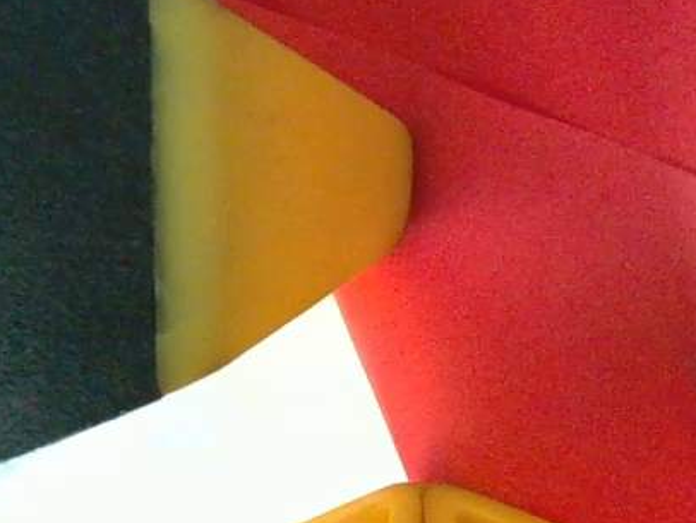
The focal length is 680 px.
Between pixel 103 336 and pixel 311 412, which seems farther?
pixel 311 412

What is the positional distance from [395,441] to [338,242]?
40 mm

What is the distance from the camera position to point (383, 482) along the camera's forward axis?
0.350 ft

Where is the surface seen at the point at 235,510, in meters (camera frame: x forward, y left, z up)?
(0.136, 0.022, -0.049)

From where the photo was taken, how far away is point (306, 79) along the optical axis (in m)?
0.068

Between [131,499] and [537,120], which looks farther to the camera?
[131,499]

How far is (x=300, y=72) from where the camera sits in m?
0.067

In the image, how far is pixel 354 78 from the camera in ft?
0.301

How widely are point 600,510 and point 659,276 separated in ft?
0.103

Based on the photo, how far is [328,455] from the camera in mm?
114

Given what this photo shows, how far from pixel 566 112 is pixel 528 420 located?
3.9cm

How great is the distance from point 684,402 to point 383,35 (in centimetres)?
5.8

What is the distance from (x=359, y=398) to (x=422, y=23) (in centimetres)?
5.6

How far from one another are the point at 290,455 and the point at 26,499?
12.4cm

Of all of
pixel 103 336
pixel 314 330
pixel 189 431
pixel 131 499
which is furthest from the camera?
pixel 131 499

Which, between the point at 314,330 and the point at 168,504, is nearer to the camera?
the point at 314,330

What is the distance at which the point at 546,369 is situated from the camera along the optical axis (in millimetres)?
82

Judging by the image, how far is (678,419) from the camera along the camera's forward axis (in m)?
0.072

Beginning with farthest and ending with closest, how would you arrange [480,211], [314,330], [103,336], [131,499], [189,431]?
[131,499], [189,431], [314,330], [480,211], [103,336]

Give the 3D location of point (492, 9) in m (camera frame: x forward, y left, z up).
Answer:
(0.076, -0.017, 0.029)

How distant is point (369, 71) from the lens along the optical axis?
90 mm

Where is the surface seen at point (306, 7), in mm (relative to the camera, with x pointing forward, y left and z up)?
(94, 6, 35)

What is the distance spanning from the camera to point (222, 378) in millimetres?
128
